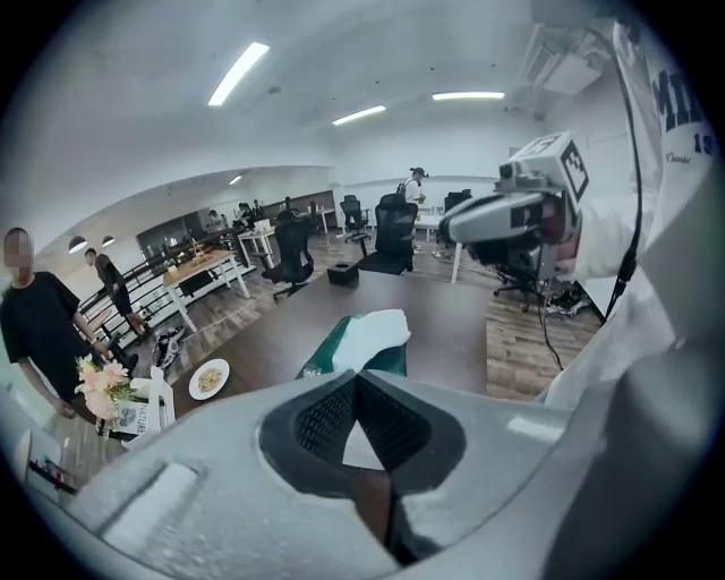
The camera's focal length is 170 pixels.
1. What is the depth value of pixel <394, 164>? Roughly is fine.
approximately 3.8 meters
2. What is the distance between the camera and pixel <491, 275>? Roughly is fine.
approximately 2.1 meters
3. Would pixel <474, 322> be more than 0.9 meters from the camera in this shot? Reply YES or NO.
NO
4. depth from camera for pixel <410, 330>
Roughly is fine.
approximately 0.5 meters
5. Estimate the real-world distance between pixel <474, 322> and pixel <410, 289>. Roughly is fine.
approximately 0.3 meters
